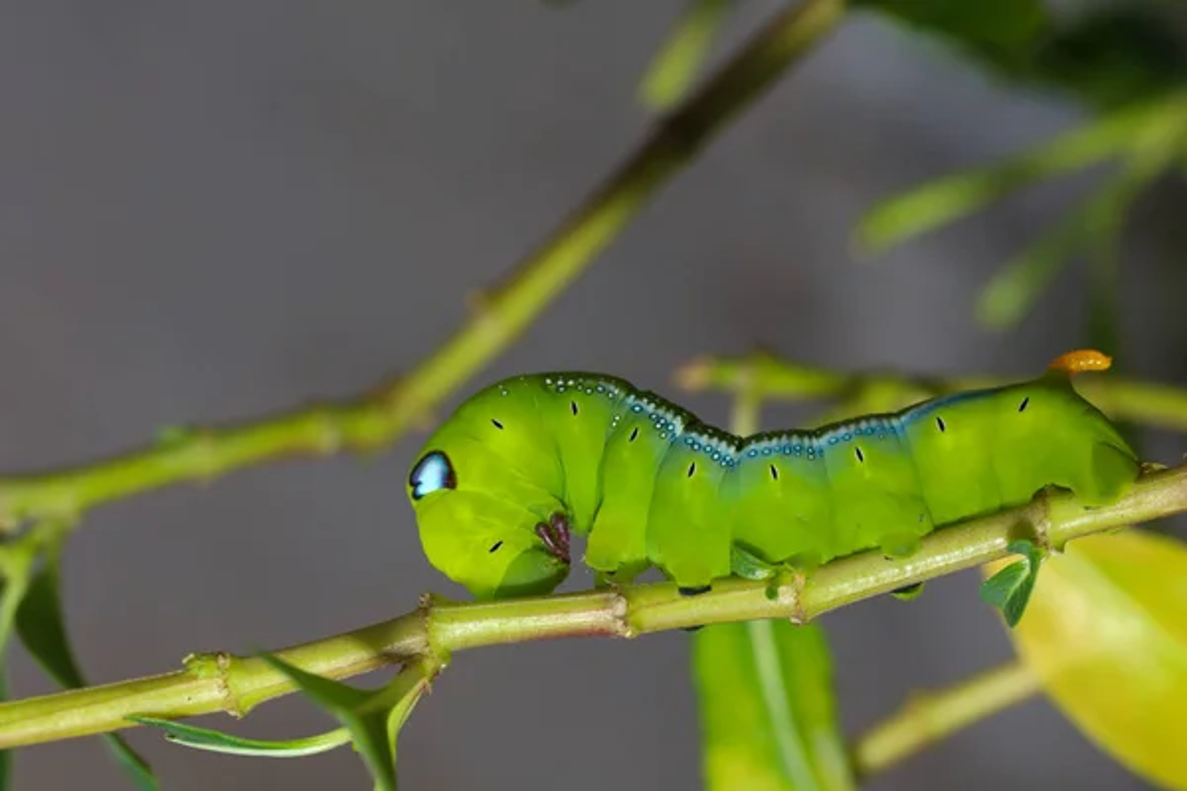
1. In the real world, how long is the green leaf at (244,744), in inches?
0.8 inches.
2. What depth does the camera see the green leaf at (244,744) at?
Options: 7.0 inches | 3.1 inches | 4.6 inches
7.0 inches
